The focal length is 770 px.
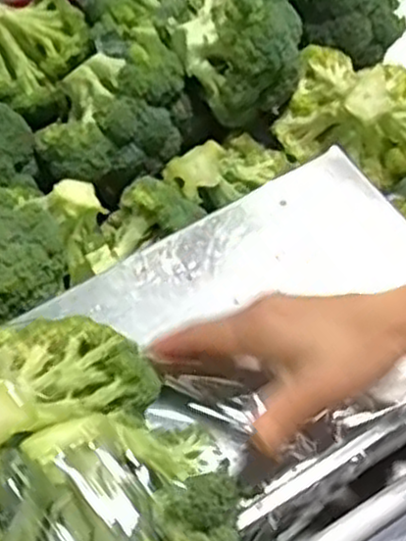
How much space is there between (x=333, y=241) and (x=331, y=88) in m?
0.195

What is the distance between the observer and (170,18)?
27.32 inches

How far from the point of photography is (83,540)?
12.76 inches

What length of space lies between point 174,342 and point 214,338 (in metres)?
0.023

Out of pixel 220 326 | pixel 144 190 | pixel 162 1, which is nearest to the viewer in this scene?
pixel 220 326

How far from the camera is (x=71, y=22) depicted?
2.287ft

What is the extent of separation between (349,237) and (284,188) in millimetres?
54

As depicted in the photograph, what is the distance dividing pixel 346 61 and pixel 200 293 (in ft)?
0.967

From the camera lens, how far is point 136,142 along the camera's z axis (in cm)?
64.0

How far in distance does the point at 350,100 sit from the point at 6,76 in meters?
0.302

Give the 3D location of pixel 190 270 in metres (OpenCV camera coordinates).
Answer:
(-0.008, 0.001, 0.484)

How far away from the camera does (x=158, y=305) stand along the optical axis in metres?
0.471

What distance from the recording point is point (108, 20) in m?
0.691

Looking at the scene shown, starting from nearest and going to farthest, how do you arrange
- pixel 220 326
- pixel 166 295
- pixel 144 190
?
pixel 220 326
pixel 166 295
pixel 144 190

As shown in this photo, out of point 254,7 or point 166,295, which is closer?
point 166,295

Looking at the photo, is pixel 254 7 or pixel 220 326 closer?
pixel 220 326

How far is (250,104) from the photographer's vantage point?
0.637m

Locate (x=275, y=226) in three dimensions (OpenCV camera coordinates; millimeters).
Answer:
(46, -27, 503)

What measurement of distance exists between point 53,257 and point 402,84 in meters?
0.342

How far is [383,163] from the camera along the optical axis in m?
0.656

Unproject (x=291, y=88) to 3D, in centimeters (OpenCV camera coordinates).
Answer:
(7.2, -14.7, 65.8)

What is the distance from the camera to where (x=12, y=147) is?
0.654 metres

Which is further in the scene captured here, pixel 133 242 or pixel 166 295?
pixel 133 242
